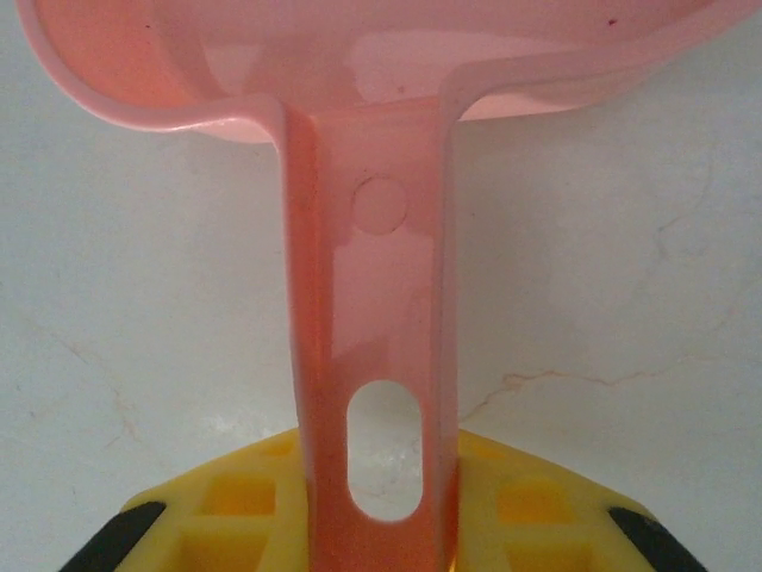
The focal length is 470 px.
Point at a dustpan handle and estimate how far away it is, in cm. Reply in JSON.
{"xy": [369, 209], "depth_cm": 7.4}
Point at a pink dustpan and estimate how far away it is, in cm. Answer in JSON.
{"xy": [358, 86], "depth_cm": 10.6}
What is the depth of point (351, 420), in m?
0.12
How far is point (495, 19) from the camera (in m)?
0.10
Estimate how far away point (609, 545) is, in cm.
5.6
